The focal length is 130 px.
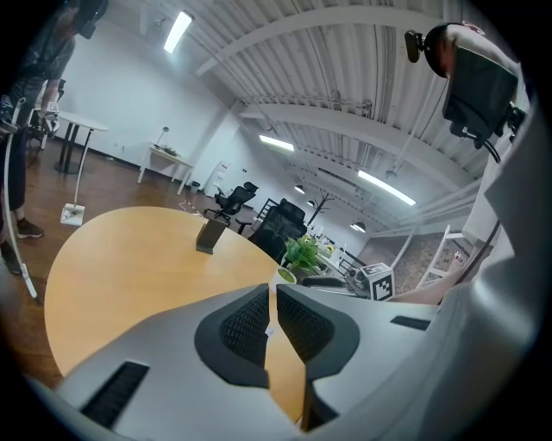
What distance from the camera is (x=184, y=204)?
2411 millimetres

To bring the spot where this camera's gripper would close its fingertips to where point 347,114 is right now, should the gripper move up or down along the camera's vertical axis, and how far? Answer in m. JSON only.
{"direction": "up", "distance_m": 1.779}

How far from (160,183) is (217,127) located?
2.146 meters

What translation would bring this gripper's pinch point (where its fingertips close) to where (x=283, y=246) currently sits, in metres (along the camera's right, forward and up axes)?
(0.107, 1.346, -0.289)

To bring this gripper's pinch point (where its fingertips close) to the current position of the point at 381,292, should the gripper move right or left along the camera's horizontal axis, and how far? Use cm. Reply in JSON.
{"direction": "right", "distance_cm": 21.3}

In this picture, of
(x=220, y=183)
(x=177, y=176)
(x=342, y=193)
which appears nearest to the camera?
(x=177, y=176)

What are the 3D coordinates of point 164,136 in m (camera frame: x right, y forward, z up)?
(-2.653, 2.315, 1.963)

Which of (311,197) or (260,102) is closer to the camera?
(260,102)

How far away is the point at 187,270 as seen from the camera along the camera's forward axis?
395mm

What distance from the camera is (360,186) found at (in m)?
3.406

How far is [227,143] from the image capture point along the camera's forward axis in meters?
3.527

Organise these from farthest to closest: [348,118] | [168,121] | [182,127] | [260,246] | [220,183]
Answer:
[220,183]
[182,127]
[168,121]
[348,118]
[260,246]

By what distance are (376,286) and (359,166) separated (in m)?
3.796

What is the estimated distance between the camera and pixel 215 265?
509mm

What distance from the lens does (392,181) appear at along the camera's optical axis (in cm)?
240.2

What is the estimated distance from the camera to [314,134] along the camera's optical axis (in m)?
2.974

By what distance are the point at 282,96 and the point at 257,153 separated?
2.815 meters

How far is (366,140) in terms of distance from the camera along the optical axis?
1658 millimetres

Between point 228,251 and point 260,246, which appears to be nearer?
point 228,251

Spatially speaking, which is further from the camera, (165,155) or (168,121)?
(168,121)

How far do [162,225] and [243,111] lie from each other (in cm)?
402.0

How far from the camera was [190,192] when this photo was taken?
10.440 feet

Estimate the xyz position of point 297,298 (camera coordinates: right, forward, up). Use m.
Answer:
(0.018, 0.086, -0.060)

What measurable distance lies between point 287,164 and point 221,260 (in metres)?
5.232

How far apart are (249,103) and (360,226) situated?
5.435 m

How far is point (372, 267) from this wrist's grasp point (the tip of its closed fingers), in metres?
0.280

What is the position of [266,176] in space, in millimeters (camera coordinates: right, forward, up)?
(-300, 5343, 1716)
